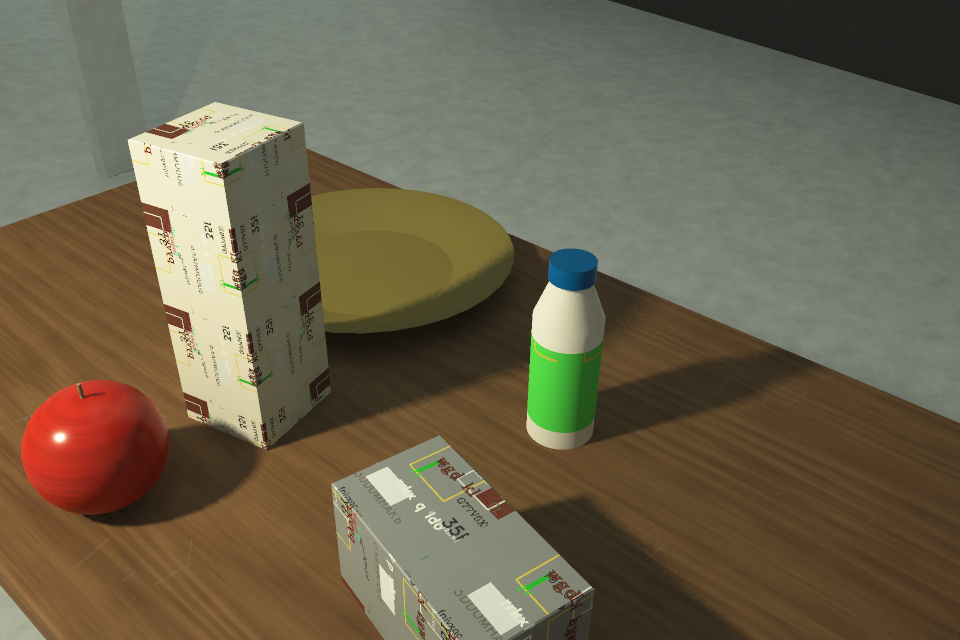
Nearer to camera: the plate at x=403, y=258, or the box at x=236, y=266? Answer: the box
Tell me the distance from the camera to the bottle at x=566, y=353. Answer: ~557 mm
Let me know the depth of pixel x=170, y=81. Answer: ~3701 mm
